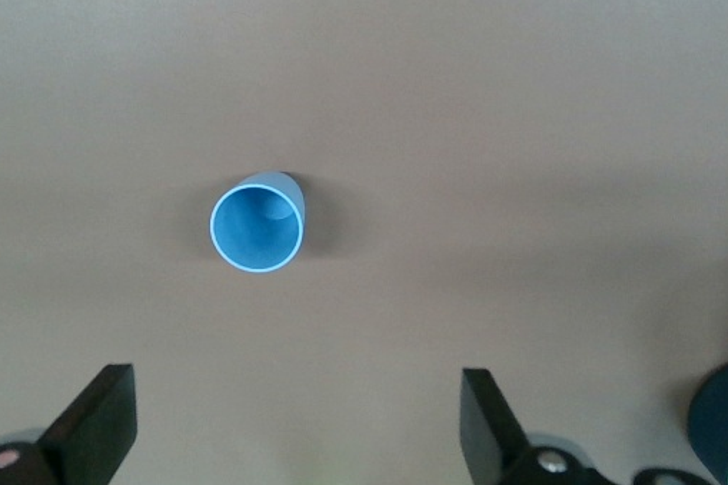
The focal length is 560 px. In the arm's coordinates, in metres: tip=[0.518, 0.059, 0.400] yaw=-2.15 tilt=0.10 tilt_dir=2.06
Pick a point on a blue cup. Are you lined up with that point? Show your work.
Blue cup: pixel (258, 219)
Going straight down, the gripper lands at: (343, 158)
Error right in the picture ≈ -0.085 m
Error up in the picture ≈ -0.057 m
Picture right, in the arm's axes = (cos(yaw), sin(yaw)) = (cos(-2.15), sin(-2.15)) = (-0.547, -0.837)
Picture up, in the arm's axes = (-sin(yaw), cos(yaw)) = (0.837, -0.547)
Move = error right · picture right + error up · picture up = -0.085 · (-0.547, -0.837) + (-0.057) · (0.837, -0.547) = (-0.001, 0.102) m
Goal = tip + move = (0.518, 0.059) + (-0.001, 0.102) = (0.517, 0.161) m
Distance to move = √((-0.001)² + 0.102²) = 0.102 m
Lined up (within 0.02 m)? 0.102 ≥ 0.02, so no
